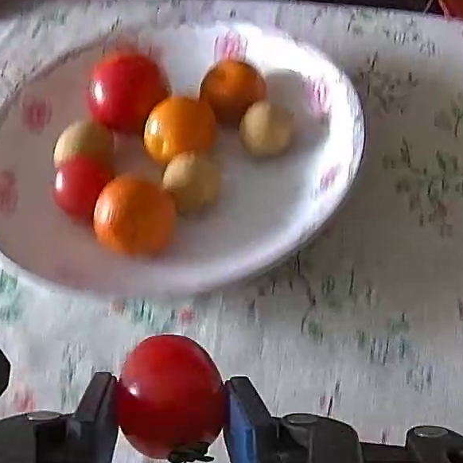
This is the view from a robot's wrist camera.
In a nearest-first ordering of the red tomato at x=172, y=404 and the orange at x=132, y=207 by distance from the camera, would placing the orange at x=132, y=207 first be correct or wrong? wrong
In image coordinates where y increases downward, which object has the bigger y value: the small tan round fruit at x=194, y=178 or the red tomato at x=172, y=404? the red tomato
If a robot cleared objects in order of distance from the camera, farthest first, would the small tan round fruit at x=194, y=178 be cleared before the red tomato at x=172, y=404? yes
Suppose the wrist-camera picture is spun 180 degrees. Of the orange at x=132, y=207 or the red tomato at x=172, y=404, which ends up closer to the image's bottom? the orange
